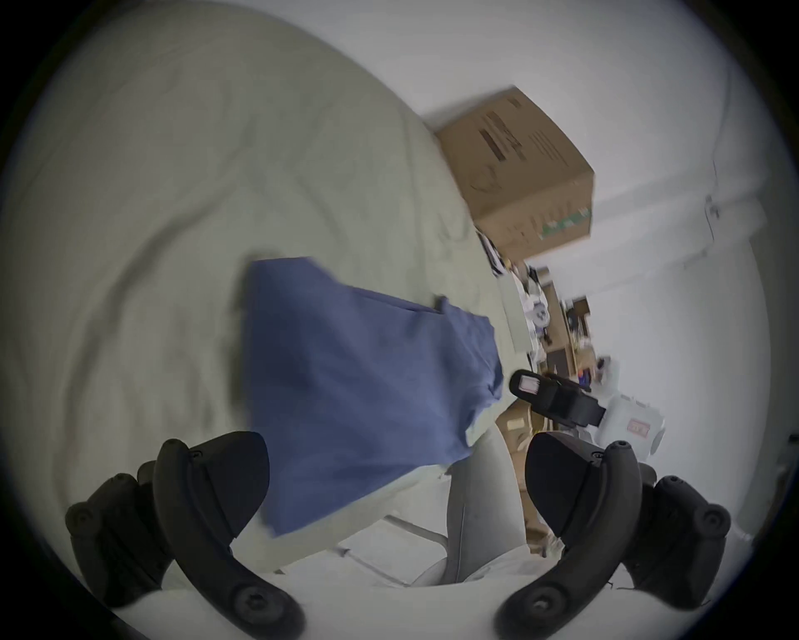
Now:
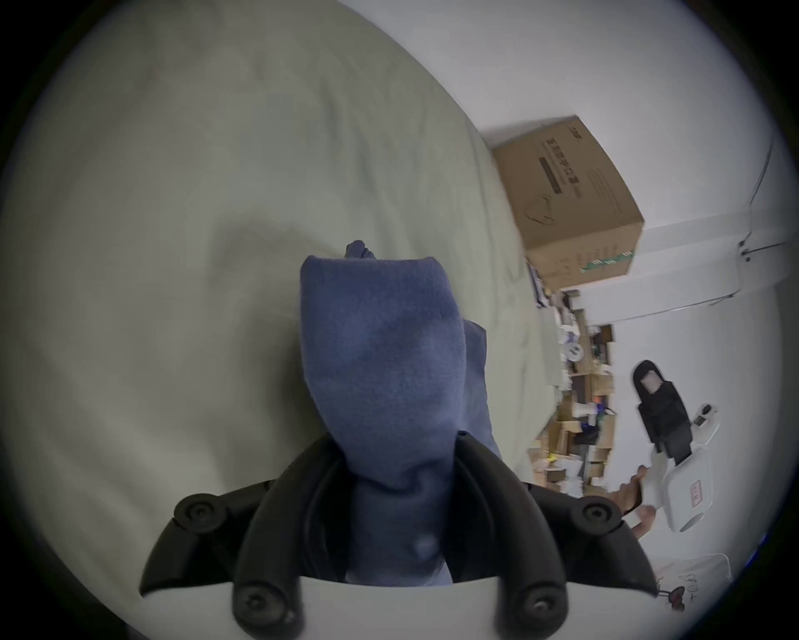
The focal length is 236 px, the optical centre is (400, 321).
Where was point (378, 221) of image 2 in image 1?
[255, 163]
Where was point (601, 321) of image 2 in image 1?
[574, 295]
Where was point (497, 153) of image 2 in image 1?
[440, 135]
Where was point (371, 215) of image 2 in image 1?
[248, 159]
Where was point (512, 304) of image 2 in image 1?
[450, 260]
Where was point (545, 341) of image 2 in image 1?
[508, 308]
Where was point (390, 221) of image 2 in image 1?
[269, 163]
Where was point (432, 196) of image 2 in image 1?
[331, 149]
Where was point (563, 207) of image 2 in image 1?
[508, 173]
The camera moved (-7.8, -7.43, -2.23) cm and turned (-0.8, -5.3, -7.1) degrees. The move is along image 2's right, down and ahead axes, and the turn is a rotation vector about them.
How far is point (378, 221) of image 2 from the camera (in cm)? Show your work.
Same point in image 1: (255, 163)
Lens distortion: too large to triangulate
Depth by eye: about 18.5 cm
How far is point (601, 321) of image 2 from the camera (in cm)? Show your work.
Same point in image 1: (574, 295)
Lens distortion: too large to triangulate
Depth by eye: about 221.4 cm
